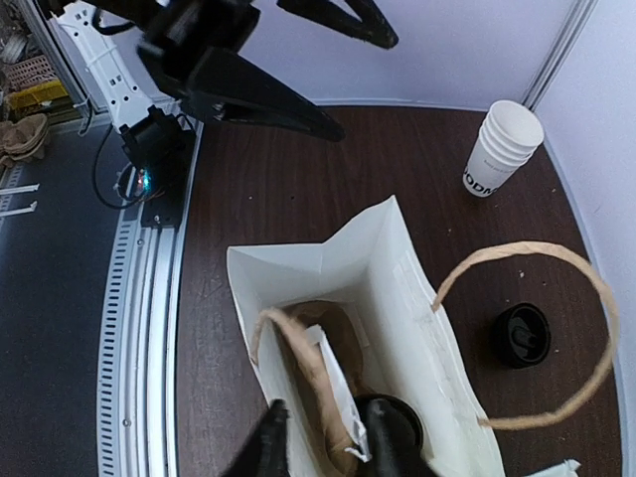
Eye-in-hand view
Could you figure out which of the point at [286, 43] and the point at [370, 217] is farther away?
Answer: point at [286, 43]
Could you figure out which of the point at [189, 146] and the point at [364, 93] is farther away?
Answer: point at [364, 93]
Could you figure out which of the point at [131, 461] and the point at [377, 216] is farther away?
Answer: point at [131, 461]
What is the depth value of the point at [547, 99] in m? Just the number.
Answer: 0.600
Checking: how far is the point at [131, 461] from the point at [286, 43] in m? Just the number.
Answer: 0.701
